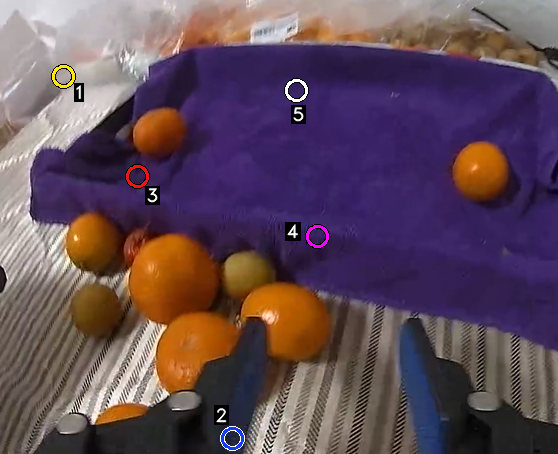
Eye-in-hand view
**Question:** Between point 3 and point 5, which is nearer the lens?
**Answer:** Point 3

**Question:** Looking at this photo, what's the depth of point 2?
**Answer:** 2.9 inches

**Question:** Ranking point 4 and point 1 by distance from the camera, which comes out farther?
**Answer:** Point 1

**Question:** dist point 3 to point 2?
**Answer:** 8.8 inches

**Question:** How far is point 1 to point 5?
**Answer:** 14.3 inches

